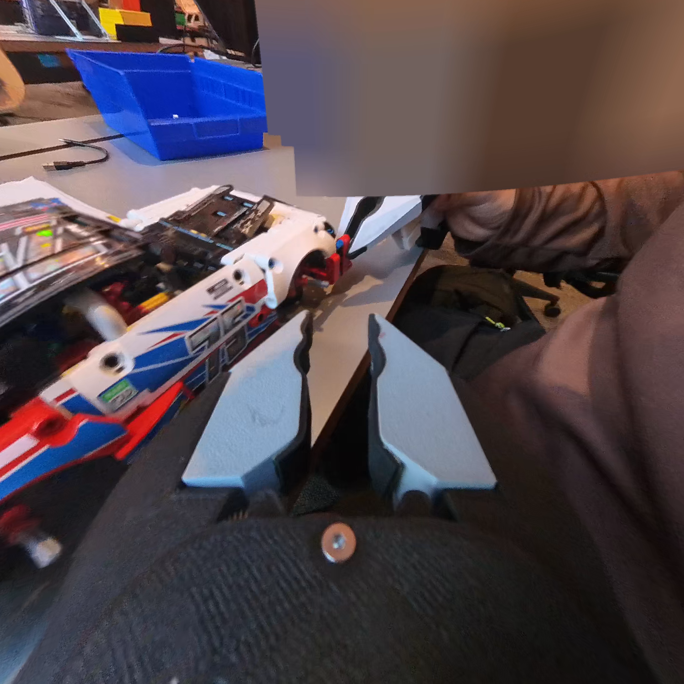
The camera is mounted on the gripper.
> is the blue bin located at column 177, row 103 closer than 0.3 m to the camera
nope
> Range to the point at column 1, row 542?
approx. 10.4 cm
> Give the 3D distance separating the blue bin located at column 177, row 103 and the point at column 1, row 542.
approx. 81.5 cm
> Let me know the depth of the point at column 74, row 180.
approx. 37.3 cm
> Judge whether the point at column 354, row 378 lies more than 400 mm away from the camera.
nope
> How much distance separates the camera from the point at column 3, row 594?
approx. 10.9 cm
